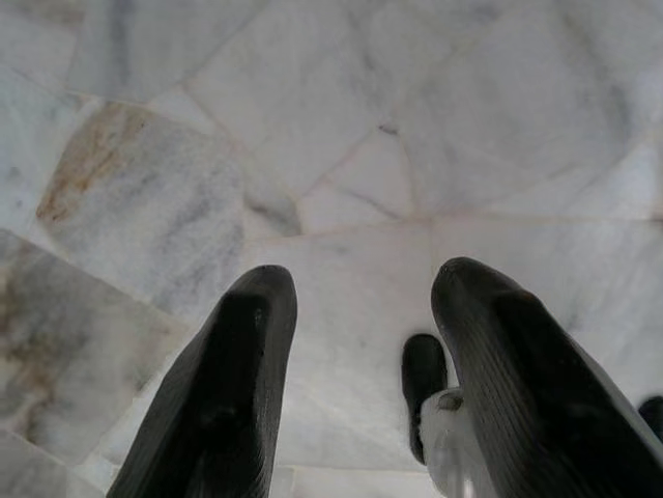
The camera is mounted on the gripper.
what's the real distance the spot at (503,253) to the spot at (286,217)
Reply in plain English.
The distance separating the spot at (503,253) and the spot at (286,217) is roughly 371 millimeters.
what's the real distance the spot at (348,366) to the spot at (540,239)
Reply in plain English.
The distance separating the spot at (348,366) and the spot at (540,239) is roughly 377 millimeters.
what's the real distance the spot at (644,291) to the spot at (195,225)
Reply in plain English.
The distance separating the spot at (644,291) and the spot at (195,225) is roughly 757 millimeters.
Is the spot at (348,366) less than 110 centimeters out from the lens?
yep
